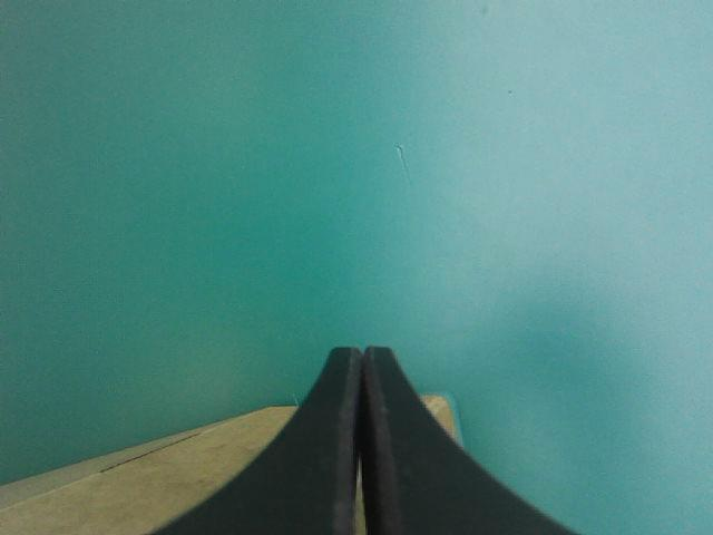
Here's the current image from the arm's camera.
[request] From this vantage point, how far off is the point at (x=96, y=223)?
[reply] 38.4 centimeters
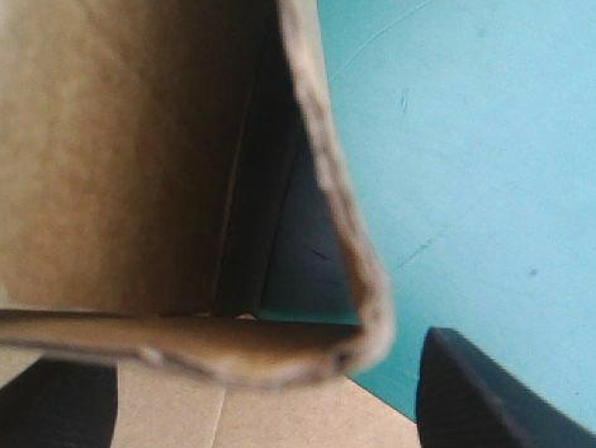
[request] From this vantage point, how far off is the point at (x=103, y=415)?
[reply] 11.1 centimeters
